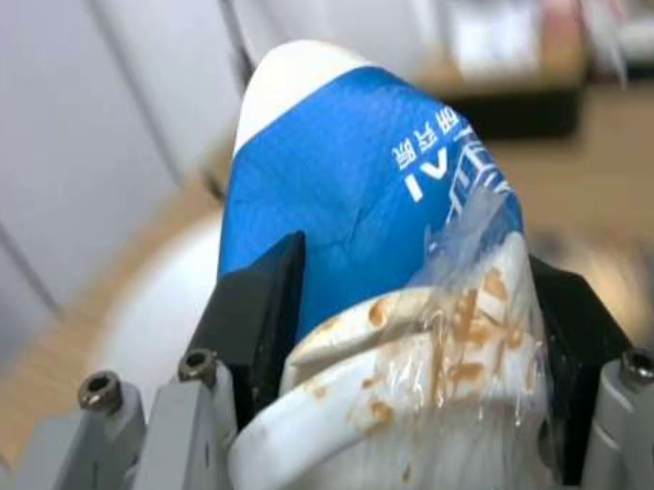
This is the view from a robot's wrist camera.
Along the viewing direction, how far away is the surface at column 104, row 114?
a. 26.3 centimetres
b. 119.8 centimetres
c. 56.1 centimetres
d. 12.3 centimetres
b

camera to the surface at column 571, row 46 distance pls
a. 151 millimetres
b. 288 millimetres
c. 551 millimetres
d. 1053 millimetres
c

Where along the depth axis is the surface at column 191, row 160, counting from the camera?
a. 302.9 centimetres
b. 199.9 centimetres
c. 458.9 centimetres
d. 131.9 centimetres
d

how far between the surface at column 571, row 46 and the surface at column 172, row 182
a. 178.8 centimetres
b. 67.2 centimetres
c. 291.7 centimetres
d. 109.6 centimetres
d

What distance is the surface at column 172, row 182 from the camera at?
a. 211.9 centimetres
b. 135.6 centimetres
b

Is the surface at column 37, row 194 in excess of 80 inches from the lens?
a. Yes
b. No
b

